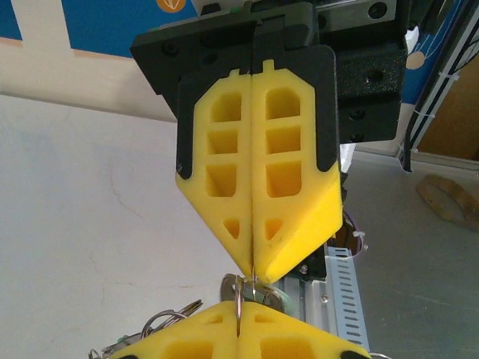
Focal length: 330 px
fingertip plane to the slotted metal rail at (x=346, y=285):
30.7 centimeters
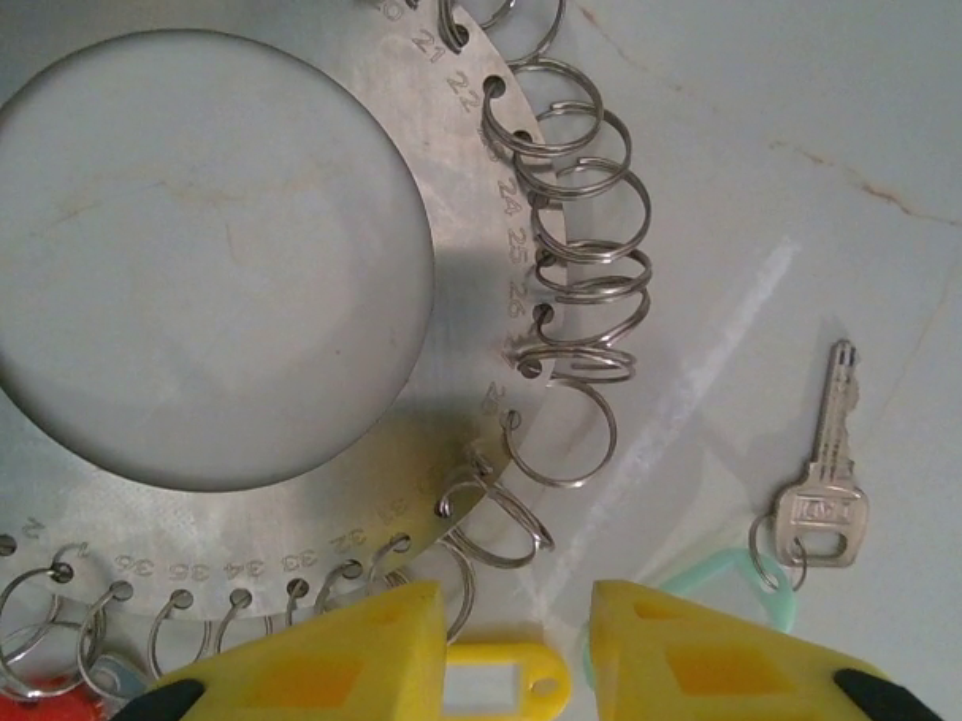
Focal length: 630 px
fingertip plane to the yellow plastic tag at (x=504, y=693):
2.7 centimeters
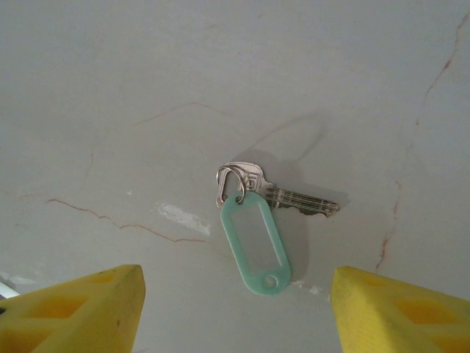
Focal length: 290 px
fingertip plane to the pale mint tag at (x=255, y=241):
3.3 centimeters
